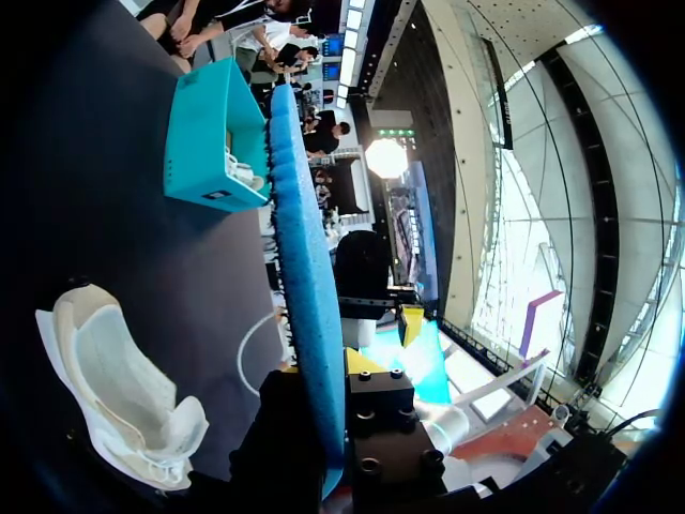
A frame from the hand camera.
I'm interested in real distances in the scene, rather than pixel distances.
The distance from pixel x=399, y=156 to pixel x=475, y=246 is three hundred three centimetres.
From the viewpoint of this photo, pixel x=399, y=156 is four hundred forty-three centimetres away.
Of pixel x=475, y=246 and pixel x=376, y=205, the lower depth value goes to pixel x=475, y=246.
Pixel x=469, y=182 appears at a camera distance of four hundred ninety-four centimetres.
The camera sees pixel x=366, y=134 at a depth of six hundred thirty-three centimetres.
